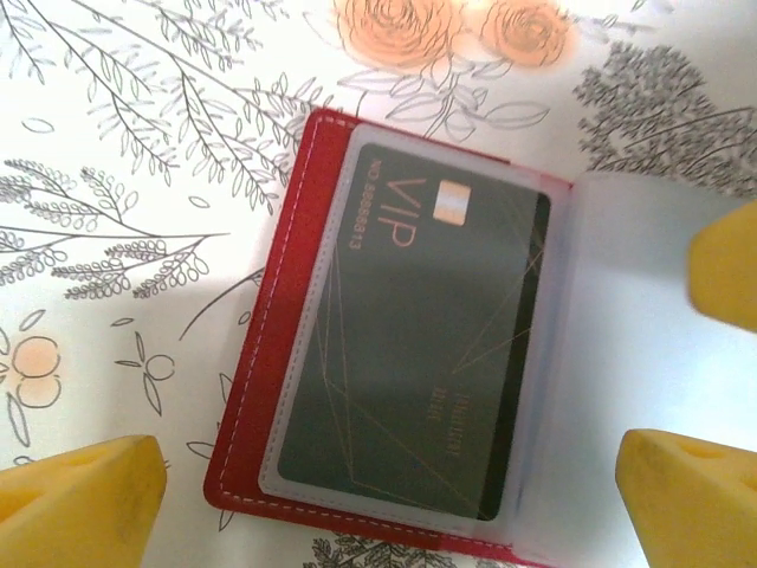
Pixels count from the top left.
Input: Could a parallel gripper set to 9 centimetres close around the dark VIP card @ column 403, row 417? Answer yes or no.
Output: Yes.
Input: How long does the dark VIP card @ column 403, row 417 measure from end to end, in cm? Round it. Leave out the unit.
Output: 9
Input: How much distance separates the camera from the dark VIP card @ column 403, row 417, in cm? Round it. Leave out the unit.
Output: 11
